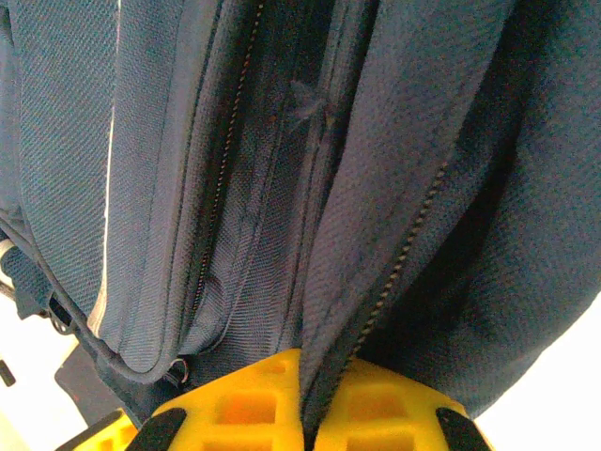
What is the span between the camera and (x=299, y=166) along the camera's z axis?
0.303ft

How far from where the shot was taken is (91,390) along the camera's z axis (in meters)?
0.39

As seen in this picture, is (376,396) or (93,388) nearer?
(376,396)

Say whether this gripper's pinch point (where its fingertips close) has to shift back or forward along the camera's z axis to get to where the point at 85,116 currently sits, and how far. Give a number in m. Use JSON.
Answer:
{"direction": "forward", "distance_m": 0.028}

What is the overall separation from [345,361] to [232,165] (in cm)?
5.9

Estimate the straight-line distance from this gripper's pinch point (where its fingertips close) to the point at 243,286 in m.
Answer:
0.03

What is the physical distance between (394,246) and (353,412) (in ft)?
0.10

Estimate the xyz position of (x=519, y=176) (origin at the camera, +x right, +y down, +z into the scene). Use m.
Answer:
(0.042, -0.010, 0.071)

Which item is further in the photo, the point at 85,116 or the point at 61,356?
the point at 61,356

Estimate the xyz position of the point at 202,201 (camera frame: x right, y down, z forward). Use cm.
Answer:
(-2.7, -0.8, 10.0)

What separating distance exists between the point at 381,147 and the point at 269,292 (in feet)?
0.19

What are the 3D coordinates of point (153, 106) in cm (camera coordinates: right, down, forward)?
(-4.2, -3.5, 10.4)

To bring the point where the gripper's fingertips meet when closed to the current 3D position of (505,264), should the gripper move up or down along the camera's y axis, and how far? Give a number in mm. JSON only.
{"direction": "up", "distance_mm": 28}

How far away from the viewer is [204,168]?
9.5 centimetres

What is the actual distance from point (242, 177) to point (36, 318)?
0.46m

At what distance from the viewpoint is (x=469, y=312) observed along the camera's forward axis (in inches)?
3.19

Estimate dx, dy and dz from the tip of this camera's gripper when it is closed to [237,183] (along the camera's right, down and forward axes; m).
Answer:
(-0.018, -0.048, 0.009)

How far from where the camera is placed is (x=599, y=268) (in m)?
0.07

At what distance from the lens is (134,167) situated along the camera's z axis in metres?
0.12

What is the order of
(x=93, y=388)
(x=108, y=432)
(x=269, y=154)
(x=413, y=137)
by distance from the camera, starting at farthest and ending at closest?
(x=93, y=388) → (x=108, y=432) → (x=269, y=154) → (x=413, y=137)

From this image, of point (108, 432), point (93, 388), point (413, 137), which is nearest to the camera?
point (413, 137)

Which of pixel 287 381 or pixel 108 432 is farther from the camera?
pixel 108 432

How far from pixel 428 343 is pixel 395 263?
3.3 cm

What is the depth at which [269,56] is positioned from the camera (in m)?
0.09

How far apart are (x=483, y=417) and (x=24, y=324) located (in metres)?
0.52

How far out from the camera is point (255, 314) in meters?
0.11

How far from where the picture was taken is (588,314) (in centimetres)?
15.5
